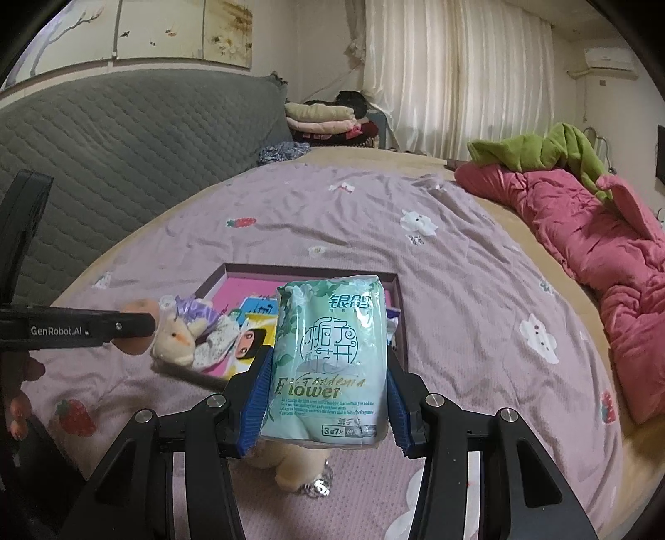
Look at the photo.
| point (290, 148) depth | 1366 millimetres |
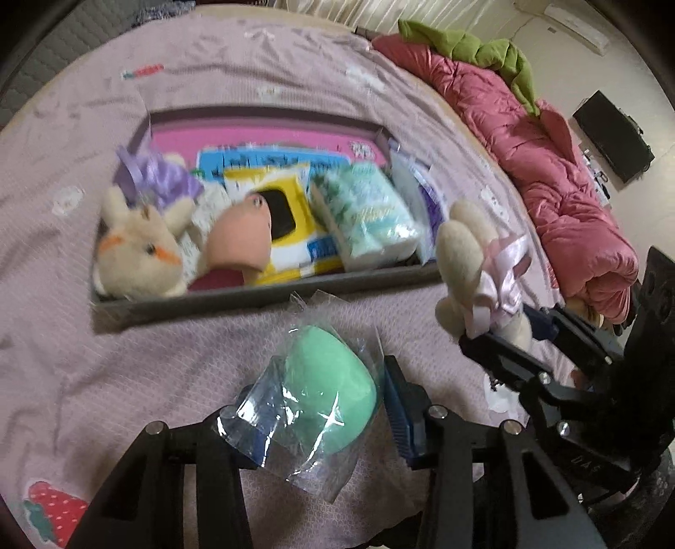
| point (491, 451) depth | 61 millimetres |
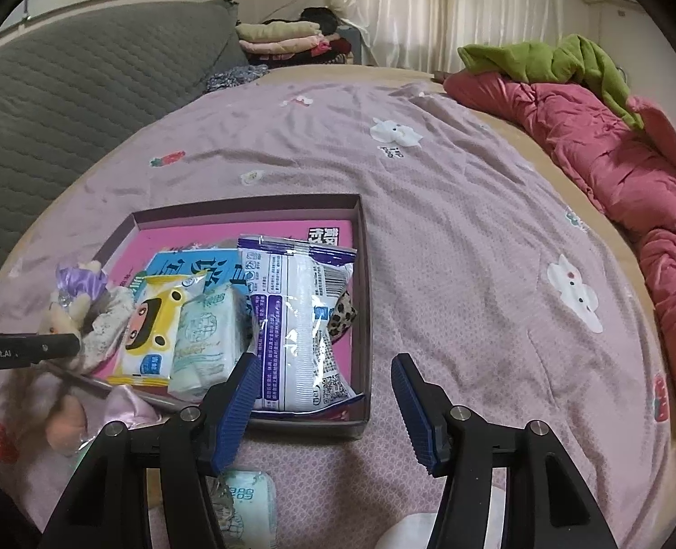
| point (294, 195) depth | 286 millimetres |
